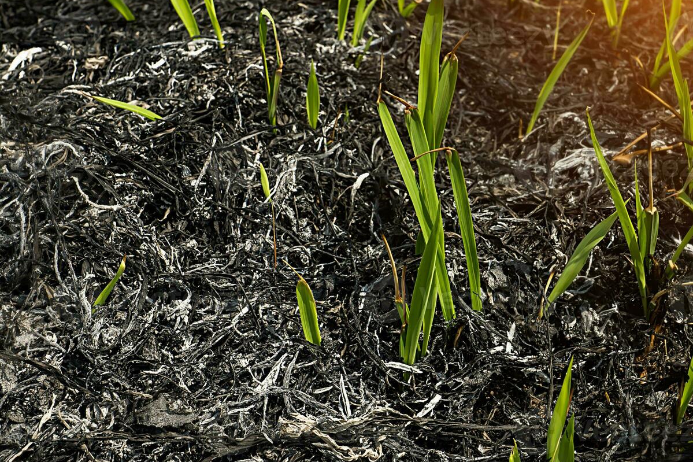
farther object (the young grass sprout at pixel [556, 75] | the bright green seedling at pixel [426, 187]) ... The young grass sprout
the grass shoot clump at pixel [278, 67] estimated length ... 66 millimetres
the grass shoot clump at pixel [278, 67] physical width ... 11 millimetres
